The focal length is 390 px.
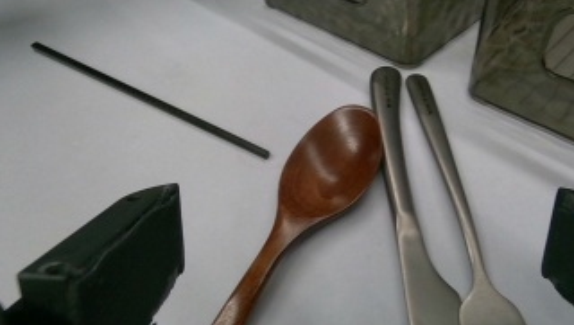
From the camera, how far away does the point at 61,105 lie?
0.885 ft

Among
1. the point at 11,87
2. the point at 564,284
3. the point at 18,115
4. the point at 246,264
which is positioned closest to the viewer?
the point at 564,284

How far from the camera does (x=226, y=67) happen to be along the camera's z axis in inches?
10.47

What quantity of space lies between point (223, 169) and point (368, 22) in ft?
0.406

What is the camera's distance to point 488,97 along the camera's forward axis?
0.642 ft

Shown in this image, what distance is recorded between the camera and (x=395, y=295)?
0.142 m

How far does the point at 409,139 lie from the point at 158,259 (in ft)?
0.481

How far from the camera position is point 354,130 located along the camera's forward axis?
180 mm

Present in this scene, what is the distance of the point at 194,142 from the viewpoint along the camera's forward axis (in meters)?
0.221

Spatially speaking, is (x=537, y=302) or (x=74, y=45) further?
(x=74, y=45)

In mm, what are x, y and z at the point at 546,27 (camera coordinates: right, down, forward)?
(109, -57, 154)

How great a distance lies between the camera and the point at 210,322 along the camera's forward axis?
0.150m

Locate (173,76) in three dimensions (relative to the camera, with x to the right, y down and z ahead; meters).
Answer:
(-0.075, -0.058, 0.270)

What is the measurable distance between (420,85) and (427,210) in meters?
0.083

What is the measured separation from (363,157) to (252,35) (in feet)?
0.520

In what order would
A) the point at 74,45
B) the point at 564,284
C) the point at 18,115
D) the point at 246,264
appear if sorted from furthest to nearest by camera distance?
the point at 74,45 → the point at 18,115 → the point at 246,264 → the point at 564,284

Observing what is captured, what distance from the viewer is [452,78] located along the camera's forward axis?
0.716 feet

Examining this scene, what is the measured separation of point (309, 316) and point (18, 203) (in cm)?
16.7

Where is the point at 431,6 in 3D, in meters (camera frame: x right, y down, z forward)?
(0.080, -0.086, 0.210)

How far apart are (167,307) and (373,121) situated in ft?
0.392

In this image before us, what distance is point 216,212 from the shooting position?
0.185 meters

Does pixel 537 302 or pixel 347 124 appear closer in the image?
pixel 537 302

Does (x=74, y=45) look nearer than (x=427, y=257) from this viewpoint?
No
